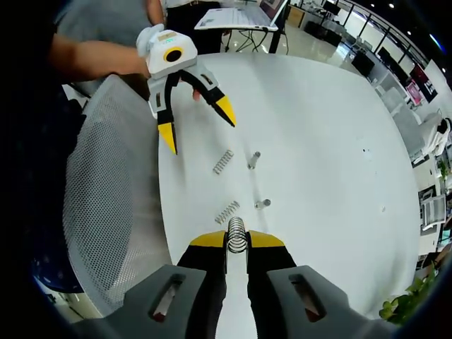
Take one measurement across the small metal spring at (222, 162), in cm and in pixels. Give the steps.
True size ~ 5.6 cm
Edges: (215, 172), (231, 151)
Apparent size = sqrt((231 - 215)**2 + (172 - 151)**2) = 26 px
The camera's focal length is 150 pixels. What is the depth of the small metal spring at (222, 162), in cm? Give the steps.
Depth = focal length * true size / apparent size = 150 * 5.6 / 26 = 32.3 cm
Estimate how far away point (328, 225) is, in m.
0.262
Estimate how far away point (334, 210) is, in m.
0.275
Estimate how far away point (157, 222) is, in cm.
25.9
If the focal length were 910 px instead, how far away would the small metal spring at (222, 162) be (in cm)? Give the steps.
Depth = focal length * true size / apparent size = 910 * 5.6 / 26 = 196.0 cm
